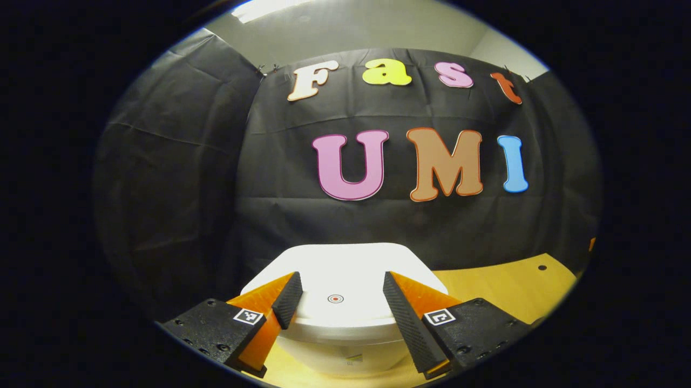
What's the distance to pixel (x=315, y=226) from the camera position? 66.4 centimetres
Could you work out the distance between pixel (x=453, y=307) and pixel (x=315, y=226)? 63.2 centimetres
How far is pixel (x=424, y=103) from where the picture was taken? 53.1 centimetres
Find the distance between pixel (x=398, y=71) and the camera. 54.6 centimetres
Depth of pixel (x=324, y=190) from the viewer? 64.3 centimetres
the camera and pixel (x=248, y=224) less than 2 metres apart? yes
